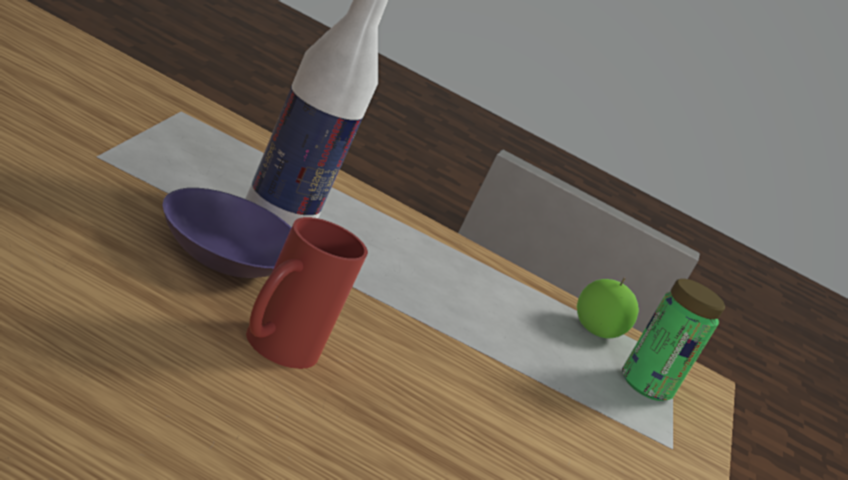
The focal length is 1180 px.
What distance is the mug @ (305, 292) from the camera at (inches)?

roughly 38.0 in

How far is the bowl @ (226, 231) from where the picture was taken (inches)?

roughly 45.5 in

Let me know the depth of the jar @ (673, 340). (in inches)

roughly 47.9 in

What's the distance to the point at (755, 358) from the camera position (inches)?

roughly 170.9 in

